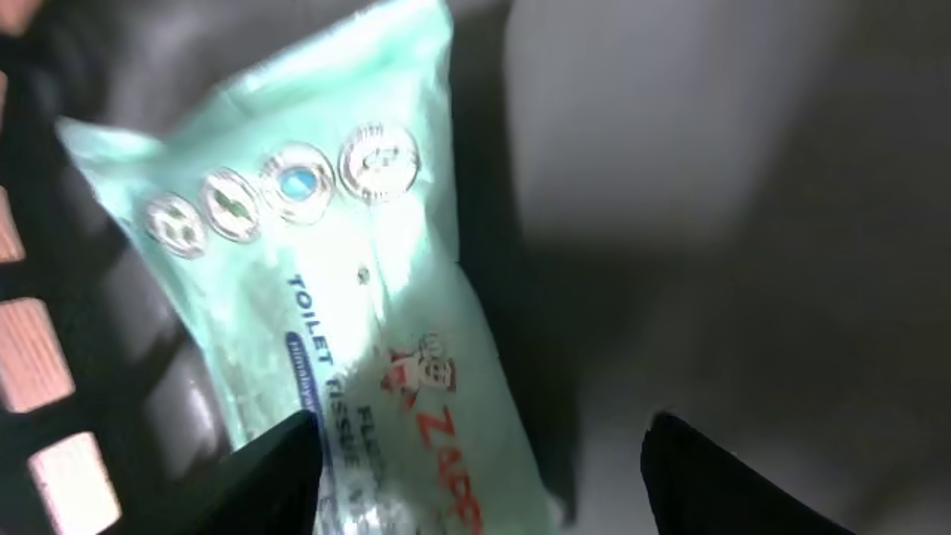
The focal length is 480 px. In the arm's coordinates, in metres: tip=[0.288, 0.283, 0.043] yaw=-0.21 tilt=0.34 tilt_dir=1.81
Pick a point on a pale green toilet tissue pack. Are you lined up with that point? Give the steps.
Pale green toilet tissue pack: at (320, 253)
Going straight down, the gripper lands at: (475, 439)
Offset right in the picture ≈ -0.029 m
Offset up in the picture ≈ 0.037 m
Picture right, in the arm's axes = (cos(yaw), sin(yaw)) = (cos(-0.21), sin(-0.21)) = (0.978, -0.208)
Picture up, in the arm's axes = (-sin(yaw), cos(yaw)) = (0.208, 0.978)
Move = offset right · picture right + offset up · picture up = -0.029 · (0.978, -0.208) + 0.037 · (0.208, 0.978) = (-0.021, 0.042) m
New position = tip + move = (0.288, 0.283) + (-0.021, 0.042) = (0.267, 0.325) m
Distance to move = √((-0.021)² + 0.042²) = 0.047 m
Lined up (within 0.02 m)? 0.047 ≥ 0.02, so no
